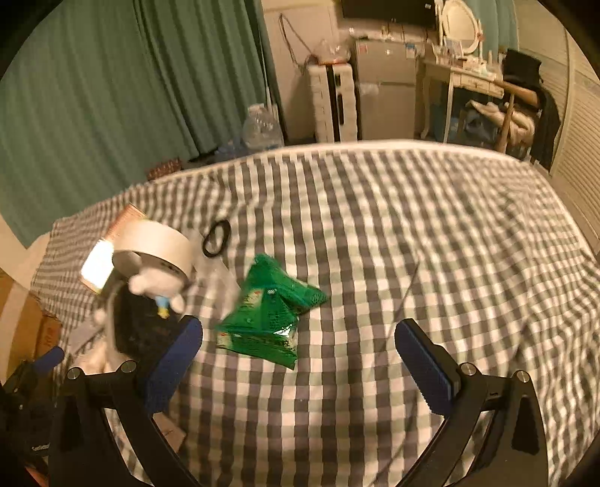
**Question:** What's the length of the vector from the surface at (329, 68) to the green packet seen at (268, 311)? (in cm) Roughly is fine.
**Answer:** 140

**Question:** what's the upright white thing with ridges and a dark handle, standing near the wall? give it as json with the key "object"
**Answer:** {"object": "suitcase"}

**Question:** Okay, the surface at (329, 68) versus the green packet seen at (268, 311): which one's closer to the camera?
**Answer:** green packet seen at (268, 311)

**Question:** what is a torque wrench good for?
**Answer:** it lets you tighten a bolt or nut to a specific torque.

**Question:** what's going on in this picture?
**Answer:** a gripper is reaching over a checkered cloth with a shiny green packet and a cluster of other items on it, with curtains and furniture in the background.

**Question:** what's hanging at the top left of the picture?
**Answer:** a green curtain

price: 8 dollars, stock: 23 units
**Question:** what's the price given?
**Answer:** 8 dollars

